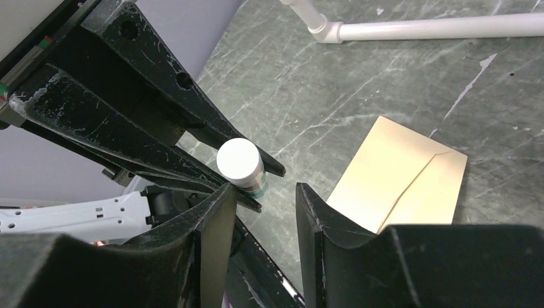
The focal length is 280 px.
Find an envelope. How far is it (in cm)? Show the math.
Pixel: (397, 187)
Edge pixels: (351, 162), (454, 210)
Size in the image = √((454 - 351)² + (210 - 162)²) = 114 px
Physical size ≈ 14.6 cm
Depth = focal length × physical size / size in the image = 280 × 14.6 / 114 = 35.9 cm
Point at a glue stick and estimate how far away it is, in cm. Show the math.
Pixel: (240, 166)
Edge pixels: (233, 183), (257, 150)
Size in the image = √((257 - 233)² + (183 - 150)²) = 41 px
Physical size ≈ 1.8 cm
Depth = focal length × physical size / size in the image = 280 × 1.8 / 41 = 12.3 cm
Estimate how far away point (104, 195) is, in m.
0.714
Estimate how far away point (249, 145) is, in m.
0.126
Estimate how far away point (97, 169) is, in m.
0.667
